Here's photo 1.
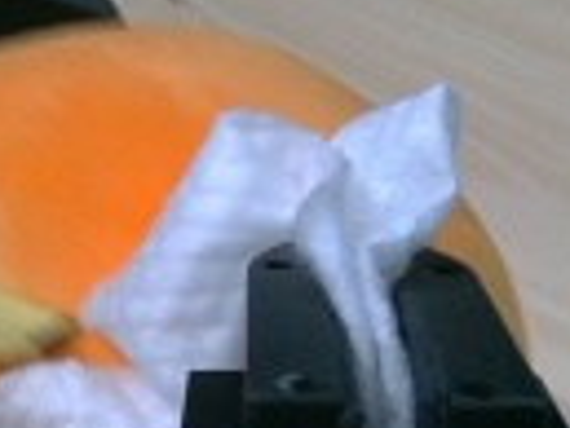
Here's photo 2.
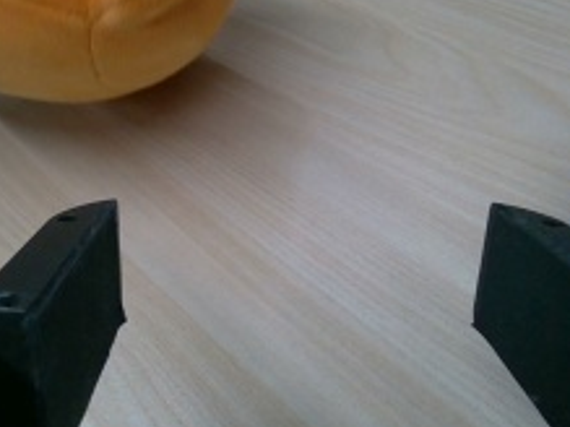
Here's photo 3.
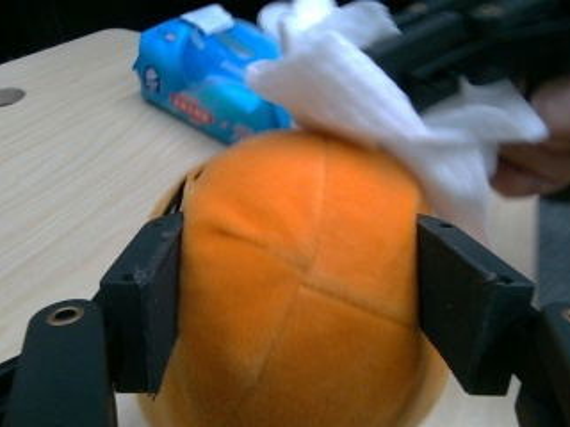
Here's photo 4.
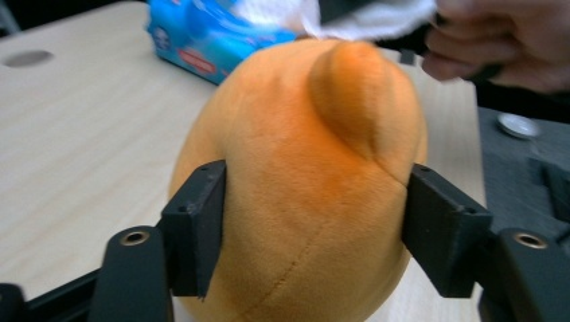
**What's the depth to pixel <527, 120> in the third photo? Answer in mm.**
115 mm

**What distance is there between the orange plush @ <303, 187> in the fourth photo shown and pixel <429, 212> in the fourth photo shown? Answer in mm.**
34 mm

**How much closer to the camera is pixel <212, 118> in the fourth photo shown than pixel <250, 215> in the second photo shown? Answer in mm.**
93 mm

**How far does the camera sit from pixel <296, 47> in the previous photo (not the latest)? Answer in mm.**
100 mm

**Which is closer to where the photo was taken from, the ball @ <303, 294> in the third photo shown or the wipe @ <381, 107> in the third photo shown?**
the ball

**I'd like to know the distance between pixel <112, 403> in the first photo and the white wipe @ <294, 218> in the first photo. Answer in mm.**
28 mm

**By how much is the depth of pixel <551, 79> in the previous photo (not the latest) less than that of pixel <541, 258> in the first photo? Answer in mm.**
136 mm

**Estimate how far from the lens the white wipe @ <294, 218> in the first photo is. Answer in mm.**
101 mm

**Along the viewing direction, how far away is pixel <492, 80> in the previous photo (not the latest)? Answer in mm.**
116 mm

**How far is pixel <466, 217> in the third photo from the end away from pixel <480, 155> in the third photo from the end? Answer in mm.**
28 mm

